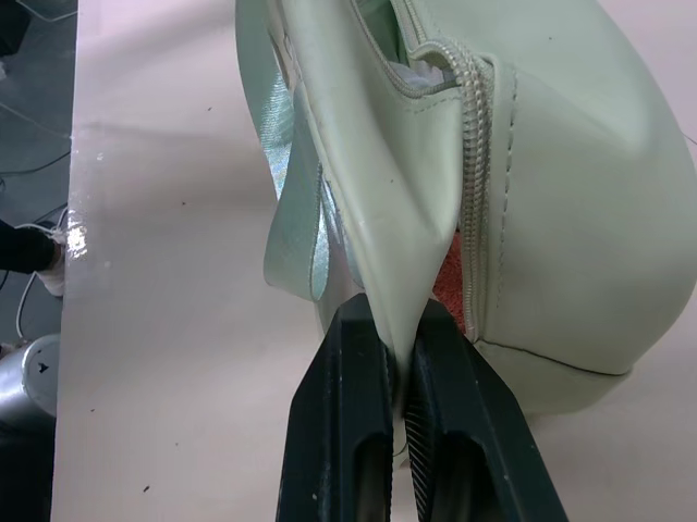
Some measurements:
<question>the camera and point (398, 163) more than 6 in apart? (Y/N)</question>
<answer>N</answer>
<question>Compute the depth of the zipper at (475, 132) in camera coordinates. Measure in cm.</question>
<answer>7.9 cm</answer>
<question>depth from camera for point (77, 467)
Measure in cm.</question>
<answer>19.1 cm</answer>
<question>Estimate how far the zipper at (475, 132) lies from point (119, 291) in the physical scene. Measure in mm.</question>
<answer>228 mm</answer>
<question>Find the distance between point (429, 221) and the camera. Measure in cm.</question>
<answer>7.6 cm</answer>
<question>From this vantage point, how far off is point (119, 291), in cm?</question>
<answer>24.3 cm</answer>
